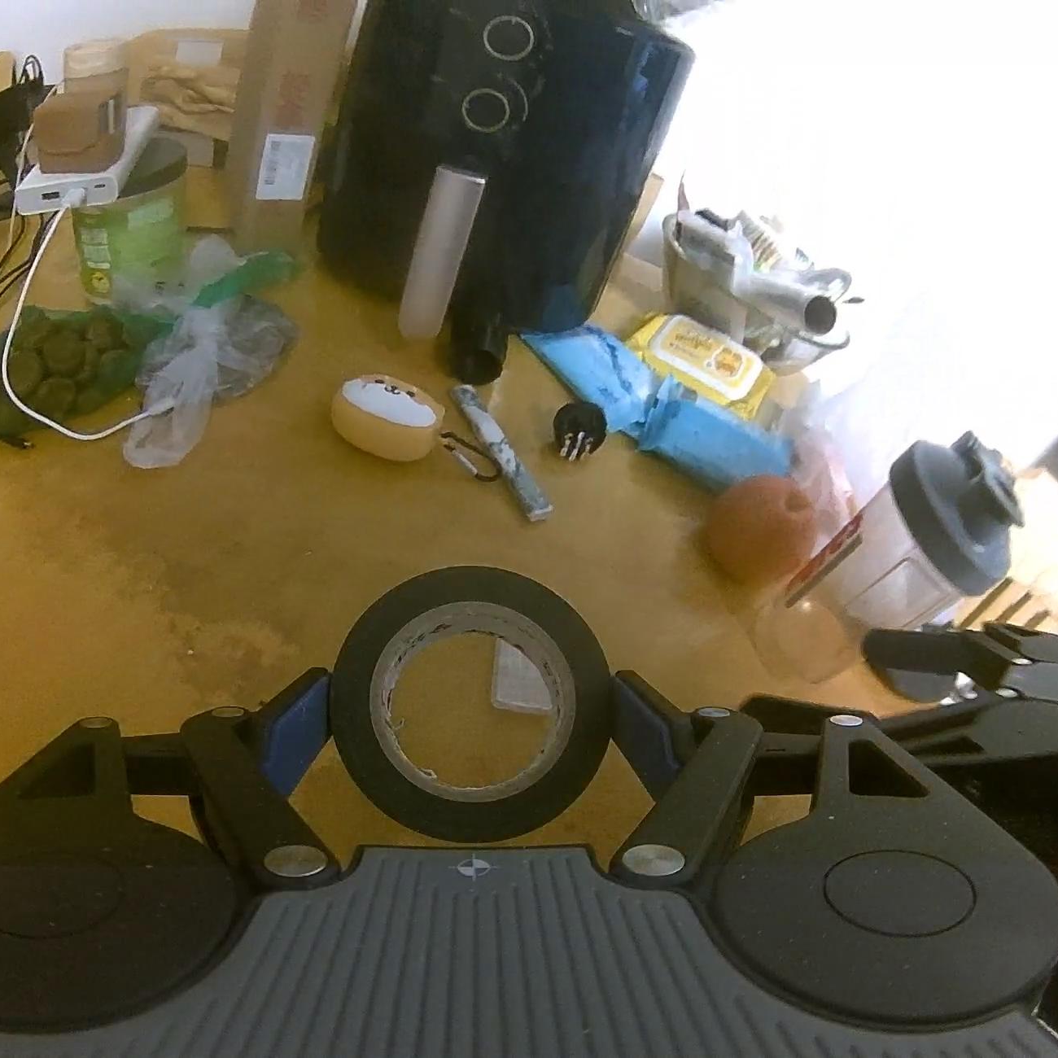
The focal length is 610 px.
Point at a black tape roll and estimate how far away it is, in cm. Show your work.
Location: (430, 608)
Opposite edges: (330, 704), (609, 704)
Span in the image = 609 − 330 = 279 px
Physical span ≈ 6.6 cm
Distance from the camera = focal length × physical span / span in the image = 610 × 6.6 / 279 = 14.4 cm
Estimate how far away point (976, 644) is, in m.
0.189
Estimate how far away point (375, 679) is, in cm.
13.8
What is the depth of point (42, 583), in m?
0.274
